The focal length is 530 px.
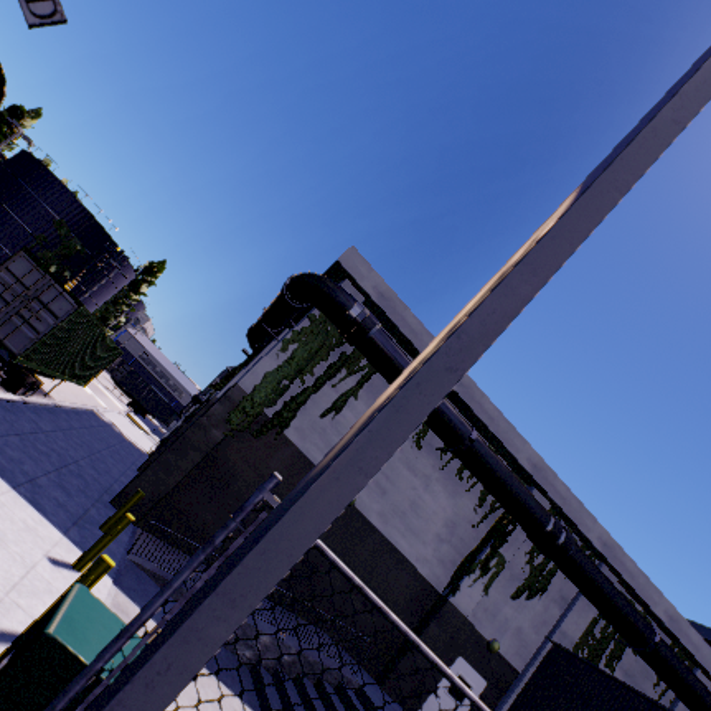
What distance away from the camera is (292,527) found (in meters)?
2.09

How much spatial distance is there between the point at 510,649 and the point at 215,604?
1957cm

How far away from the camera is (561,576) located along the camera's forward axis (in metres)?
19.2

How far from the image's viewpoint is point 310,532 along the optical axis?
2113 millimetres

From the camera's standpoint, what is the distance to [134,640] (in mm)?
5242

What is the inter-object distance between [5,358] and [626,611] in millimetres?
22054

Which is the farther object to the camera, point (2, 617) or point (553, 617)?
point (553, 617)

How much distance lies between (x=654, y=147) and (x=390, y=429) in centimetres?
216

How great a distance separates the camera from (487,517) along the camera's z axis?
18.7 meters

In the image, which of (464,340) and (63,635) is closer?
(464,340)

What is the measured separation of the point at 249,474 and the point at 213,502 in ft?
4.48

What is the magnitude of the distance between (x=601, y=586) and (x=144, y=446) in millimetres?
30047

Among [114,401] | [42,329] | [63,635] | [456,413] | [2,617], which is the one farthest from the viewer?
[114,401]

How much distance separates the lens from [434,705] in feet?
56.2

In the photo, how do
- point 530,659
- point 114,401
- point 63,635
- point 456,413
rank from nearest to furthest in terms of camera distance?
point 63,635
point 456,413
point 530,659
point 114,401

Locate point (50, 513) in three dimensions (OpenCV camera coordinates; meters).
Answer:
(-5.91, 3.09, 9.91)

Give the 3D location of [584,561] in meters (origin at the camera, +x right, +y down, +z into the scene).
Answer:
(7.75, 7.03, 17.97)

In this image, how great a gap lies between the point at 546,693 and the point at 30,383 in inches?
785

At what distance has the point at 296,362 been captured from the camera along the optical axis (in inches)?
653

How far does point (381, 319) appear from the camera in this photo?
1795 cm

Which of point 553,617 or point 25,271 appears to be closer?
point 25,271

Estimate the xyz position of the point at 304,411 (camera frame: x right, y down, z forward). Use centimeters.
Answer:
(-169, 187, 1713)

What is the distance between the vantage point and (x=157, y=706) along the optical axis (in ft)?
6.10
